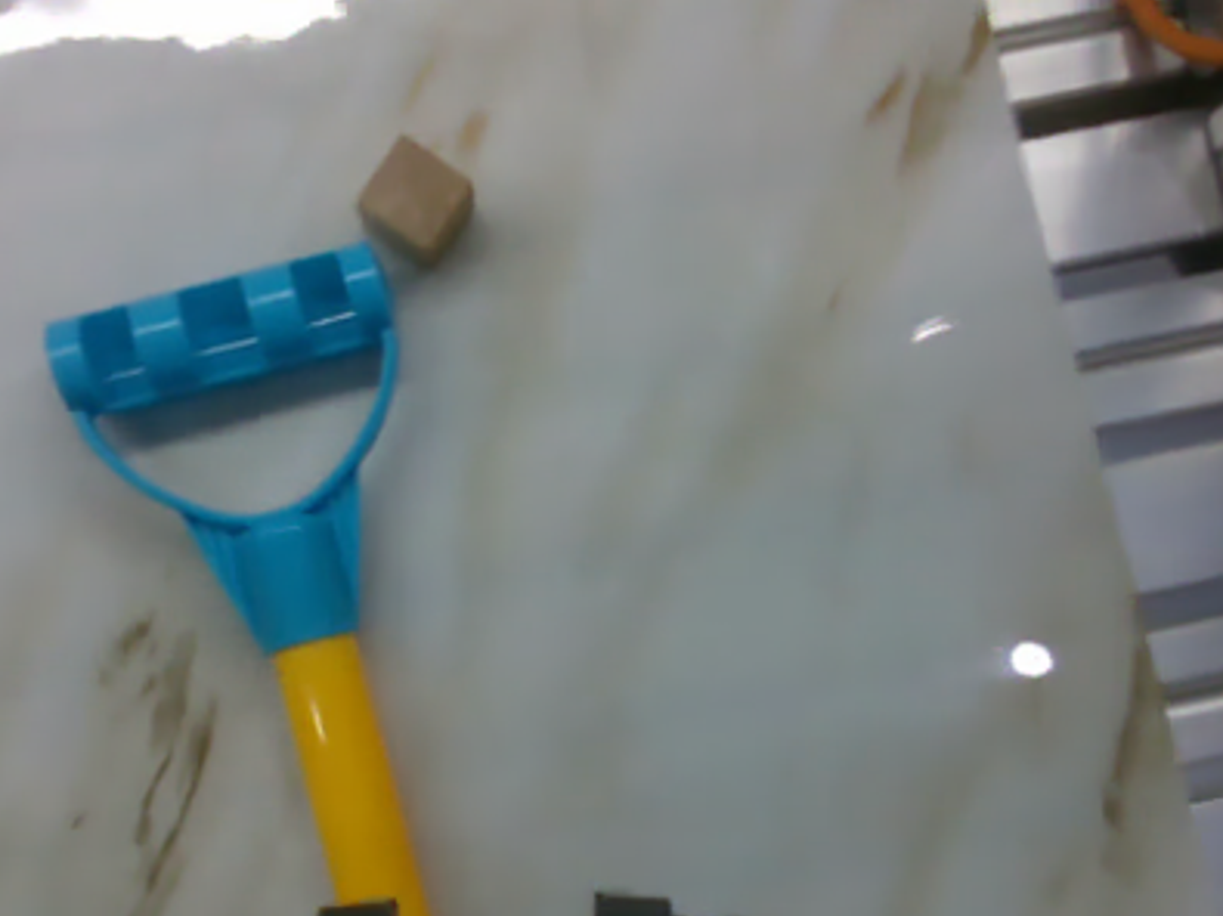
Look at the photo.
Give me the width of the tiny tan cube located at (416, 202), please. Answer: ~22mm
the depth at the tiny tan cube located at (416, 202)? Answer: ~312mm
